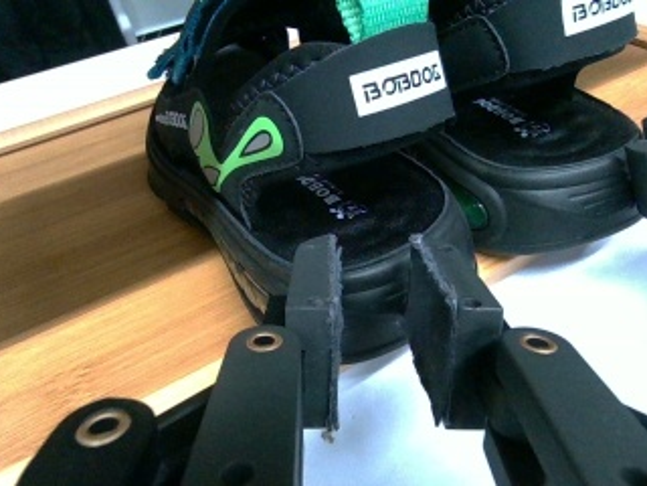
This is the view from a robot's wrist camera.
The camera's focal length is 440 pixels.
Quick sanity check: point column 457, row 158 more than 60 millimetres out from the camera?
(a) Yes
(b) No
(a) Yes
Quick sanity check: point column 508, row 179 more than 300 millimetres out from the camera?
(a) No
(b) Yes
(a) No
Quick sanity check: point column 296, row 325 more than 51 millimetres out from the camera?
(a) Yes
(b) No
(a) Yes
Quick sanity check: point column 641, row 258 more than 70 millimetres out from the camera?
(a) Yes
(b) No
(a) Yes
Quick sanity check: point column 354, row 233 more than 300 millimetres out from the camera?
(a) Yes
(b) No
(b) No
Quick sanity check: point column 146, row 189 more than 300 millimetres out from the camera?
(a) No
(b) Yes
(a) No
